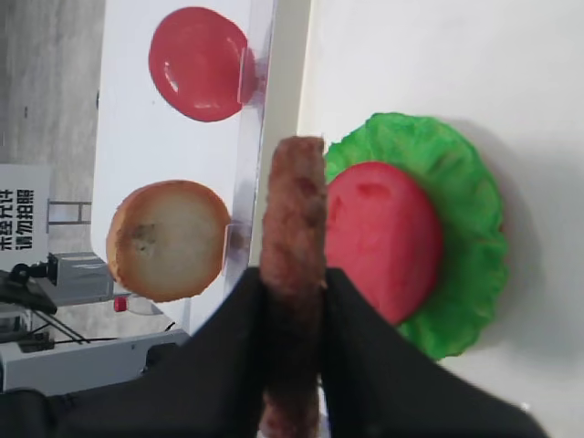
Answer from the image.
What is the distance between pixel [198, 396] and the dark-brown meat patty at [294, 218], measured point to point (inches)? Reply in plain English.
~1.9 inches
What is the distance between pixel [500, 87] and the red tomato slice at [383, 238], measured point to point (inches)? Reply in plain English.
~3.4 inches
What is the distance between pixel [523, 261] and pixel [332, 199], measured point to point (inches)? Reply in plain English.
~3.7 inches
